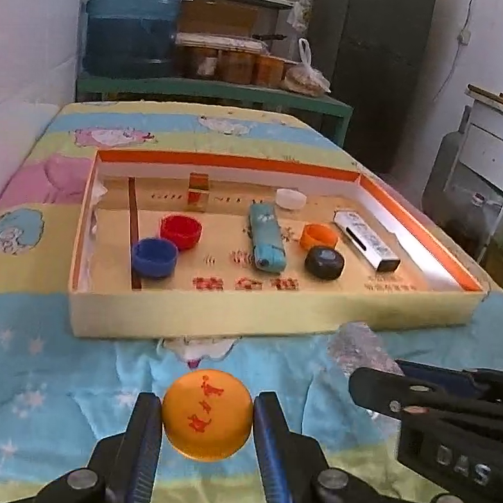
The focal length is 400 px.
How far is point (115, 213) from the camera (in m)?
0.306
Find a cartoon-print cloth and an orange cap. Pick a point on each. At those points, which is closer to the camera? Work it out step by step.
Cartoon-print cloth: pixel (12, 402), depth ≈ 17.1 cm
Orange cap: pixel (208, 408), depth ≈ 11.9 cm
Comparison: 11.9 < 17.1
Closer to the camera: orange cap
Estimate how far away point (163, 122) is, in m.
0.594
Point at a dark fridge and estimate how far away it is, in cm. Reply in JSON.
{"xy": [372, 14], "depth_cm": 154.4}
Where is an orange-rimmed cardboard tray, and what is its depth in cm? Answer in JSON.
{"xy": [215, 295], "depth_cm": 20.5}
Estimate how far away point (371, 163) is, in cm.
218.2
